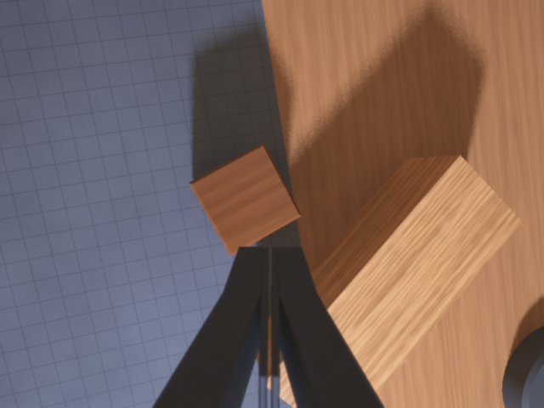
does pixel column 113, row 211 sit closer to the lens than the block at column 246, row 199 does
No.
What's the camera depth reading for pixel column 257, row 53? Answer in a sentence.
The estimated depth of pixel column 257, row 53 from the camera is 220 mm.
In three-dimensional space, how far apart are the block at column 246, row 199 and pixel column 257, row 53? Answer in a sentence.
The direct distance between the block at column 246, row 199 and pixel column 257, row 53 works out to 94 mm.
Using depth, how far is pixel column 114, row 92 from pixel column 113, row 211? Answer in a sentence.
Pixel column 114, row 92 and pixel column 113, row 211 are 67 mm apart.
